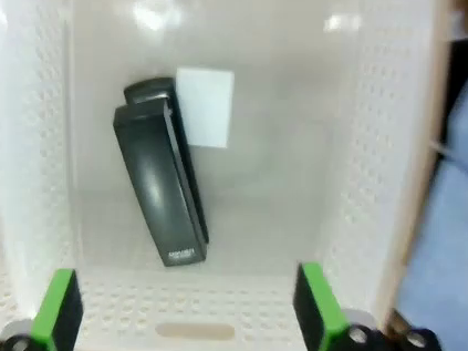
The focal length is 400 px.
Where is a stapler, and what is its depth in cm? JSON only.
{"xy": [162, 186], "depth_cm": 22.0}
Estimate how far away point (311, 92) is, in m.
0.247
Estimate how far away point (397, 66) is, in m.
0.186
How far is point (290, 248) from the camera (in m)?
0.281
